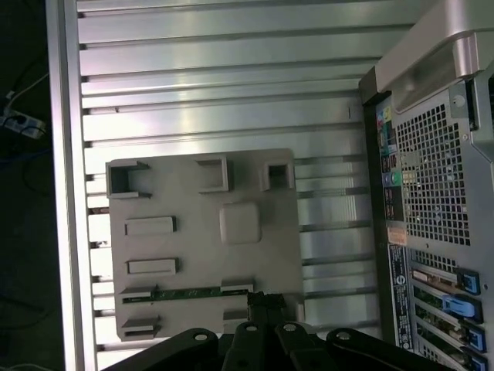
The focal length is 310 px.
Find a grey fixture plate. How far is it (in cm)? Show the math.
Location: (255, 185)
Opposite edges: (111, 254), (299, 240)
Apparent size = √((299 - 111)² + (254 - 240)²) = 189 px
True size ≈ 21.7 cm
Distance = focal length · true size / apparent size = 310 · 21.7 / 189 = 35.6 cm
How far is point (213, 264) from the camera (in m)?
0.351
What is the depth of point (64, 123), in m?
0.363
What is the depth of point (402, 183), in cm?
30.7
